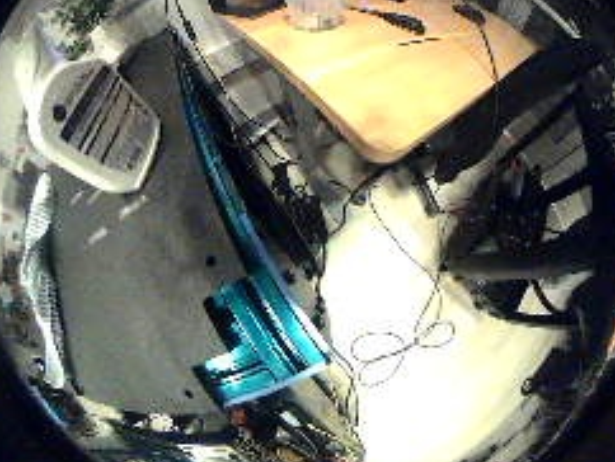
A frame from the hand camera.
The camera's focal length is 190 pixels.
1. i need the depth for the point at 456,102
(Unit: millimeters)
165mm
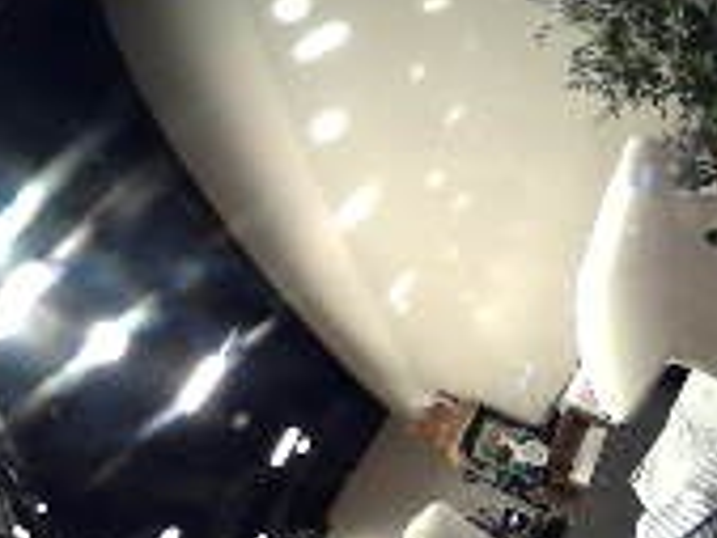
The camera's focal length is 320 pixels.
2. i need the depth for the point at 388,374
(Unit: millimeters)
3678mm
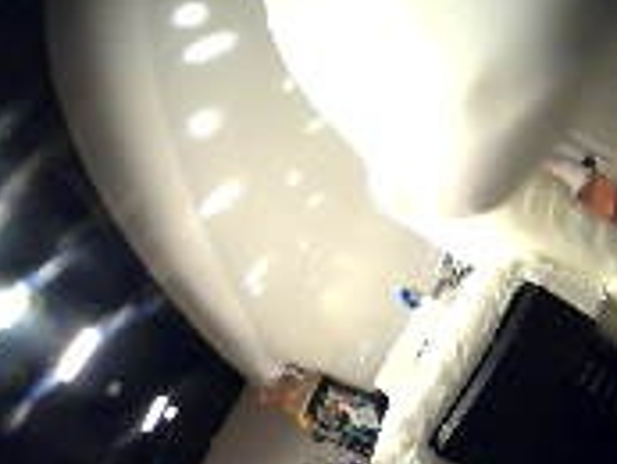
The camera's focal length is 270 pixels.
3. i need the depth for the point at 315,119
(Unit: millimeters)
861mm
